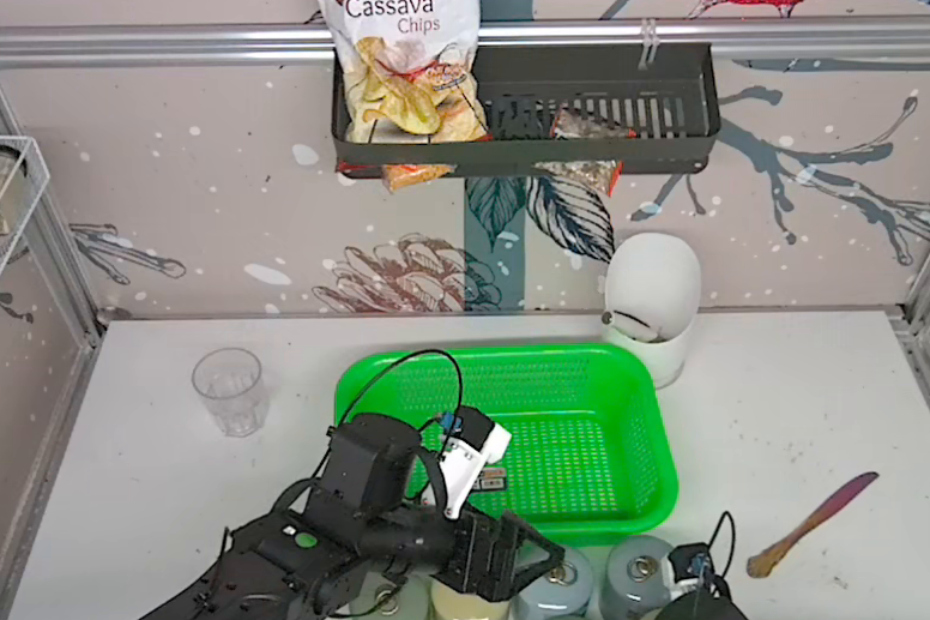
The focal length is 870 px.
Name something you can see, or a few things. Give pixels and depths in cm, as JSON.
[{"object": "snack packet in basket", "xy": [567, 125], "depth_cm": 92.5}, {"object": "Chuba cassava chips bag", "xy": [411, 67], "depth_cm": 87.3}, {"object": "white cylindrical device", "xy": [656, 281], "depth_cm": 109.1}]
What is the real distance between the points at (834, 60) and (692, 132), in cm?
22.4
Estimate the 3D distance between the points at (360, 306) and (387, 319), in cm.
4.8
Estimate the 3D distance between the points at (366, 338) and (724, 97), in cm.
55.8
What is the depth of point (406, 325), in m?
1.251
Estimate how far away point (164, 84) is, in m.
1.021
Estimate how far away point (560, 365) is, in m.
1.068
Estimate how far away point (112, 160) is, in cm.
108.9
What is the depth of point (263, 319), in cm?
125.4
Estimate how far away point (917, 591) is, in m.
0.960
